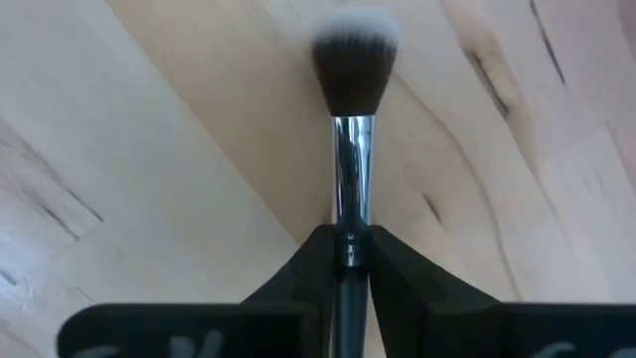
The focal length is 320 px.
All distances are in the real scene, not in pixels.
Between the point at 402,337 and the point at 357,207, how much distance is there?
0.034 metres

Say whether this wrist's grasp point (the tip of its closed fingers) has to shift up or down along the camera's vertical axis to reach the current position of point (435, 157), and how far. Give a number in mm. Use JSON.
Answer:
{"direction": "up", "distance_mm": 25}

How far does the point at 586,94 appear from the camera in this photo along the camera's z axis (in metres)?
0.087

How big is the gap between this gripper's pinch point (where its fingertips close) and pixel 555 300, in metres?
0.074

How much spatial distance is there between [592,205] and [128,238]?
0.446ft

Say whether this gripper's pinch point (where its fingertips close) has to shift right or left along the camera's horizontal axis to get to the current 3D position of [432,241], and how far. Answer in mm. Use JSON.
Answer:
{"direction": "right", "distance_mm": 23}

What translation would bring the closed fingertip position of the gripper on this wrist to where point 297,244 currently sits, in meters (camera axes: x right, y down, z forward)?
(-0.017, 0.000, -0.018)

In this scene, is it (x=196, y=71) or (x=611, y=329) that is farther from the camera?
(x=196, y=71)

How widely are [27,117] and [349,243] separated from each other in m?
0.084

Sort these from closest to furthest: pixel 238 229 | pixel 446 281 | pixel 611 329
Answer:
pixel 611 329 < pixel 446 281 < pixel 238 229

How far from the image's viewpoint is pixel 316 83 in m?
0.079

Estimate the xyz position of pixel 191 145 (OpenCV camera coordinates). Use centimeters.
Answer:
(-3.2, -0.9, 8.0)

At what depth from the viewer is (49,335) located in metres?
0.092

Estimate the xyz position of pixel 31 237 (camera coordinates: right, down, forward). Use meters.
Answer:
(-0.074, 0.015, 0.082)

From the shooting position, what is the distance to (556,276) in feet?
0.347

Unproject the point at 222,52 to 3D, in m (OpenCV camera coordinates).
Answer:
(-0.022, -0.030, 0.074)

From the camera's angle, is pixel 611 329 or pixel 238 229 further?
pixel 238 229

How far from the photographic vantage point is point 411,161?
3.46 inches

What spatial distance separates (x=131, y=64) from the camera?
0.073m

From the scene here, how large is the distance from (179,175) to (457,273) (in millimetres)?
87

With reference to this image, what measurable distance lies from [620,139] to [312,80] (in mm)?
91

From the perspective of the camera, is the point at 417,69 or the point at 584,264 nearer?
the point at 417,69

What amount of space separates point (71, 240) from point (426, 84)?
0.101 metres

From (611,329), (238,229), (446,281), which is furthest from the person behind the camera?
(238,229)

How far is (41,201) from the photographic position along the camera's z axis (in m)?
0.080

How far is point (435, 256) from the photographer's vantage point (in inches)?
3.86

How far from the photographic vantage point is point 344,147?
8.5 centimetres
